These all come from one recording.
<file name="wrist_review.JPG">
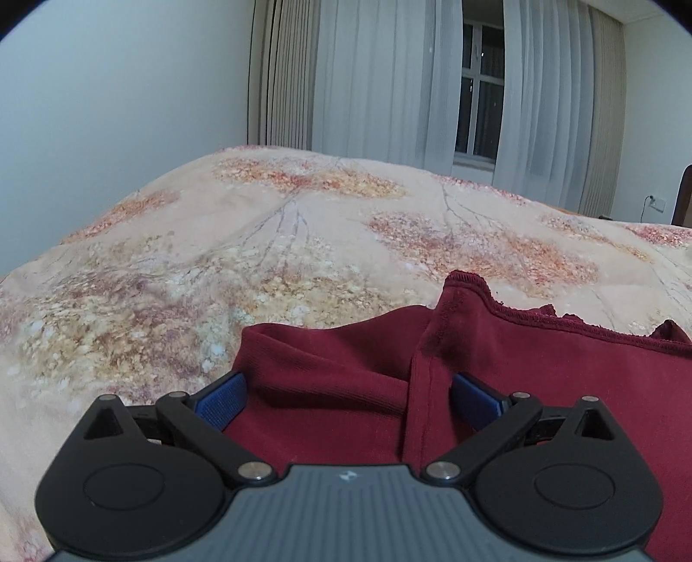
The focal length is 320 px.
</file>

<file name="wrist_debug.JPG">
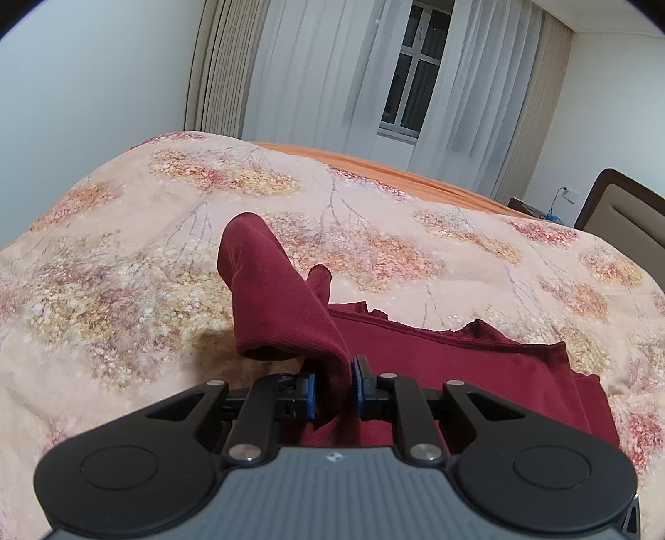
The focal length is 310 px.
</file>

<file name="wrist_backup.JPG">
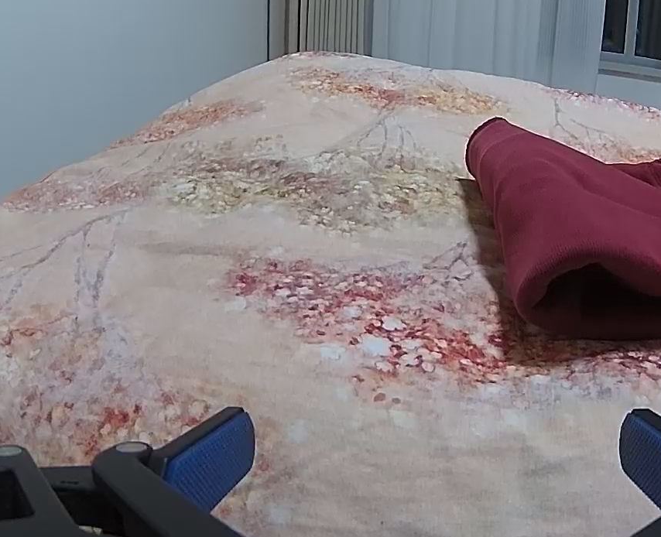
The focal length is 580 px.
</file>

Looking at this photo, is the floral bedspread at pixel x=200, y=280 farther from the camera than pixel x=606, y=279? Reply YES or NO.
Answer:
YES
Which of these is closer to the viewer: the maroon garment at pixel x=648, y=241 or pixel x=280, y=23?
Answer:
the maroon garment at pixel x=648, y=241
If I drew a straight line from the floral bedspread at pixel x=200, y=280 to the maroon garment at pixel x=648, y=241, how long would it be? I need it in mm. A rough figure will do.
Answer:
229 mm
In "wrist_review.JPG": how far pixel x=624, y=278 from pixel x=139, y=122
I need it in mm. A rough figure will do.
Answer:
1871 mm
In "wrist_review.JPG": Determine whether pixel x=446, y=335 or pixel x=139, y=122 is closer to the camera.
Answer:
pixel x=446, y=335
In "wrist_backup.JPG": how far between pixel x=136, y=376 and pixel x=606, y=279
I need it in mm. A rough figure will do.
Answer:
218 mm
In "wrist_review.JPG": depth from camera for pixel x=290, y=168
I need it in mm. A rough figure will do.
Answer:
486 mm
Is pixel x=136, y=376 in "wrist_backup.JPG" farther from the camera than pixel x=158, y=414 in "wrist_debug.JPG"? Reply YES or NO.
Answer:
YES
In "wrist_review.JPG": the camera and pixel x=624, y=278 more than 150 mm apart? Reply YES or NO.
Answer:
YES
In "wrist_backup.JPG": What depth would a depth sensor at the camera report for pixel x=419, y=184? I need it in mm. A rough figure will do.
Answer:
460 mm
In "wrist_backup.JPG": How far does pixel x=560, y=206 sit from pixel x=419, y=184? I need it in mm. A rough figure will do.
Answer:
194 mm
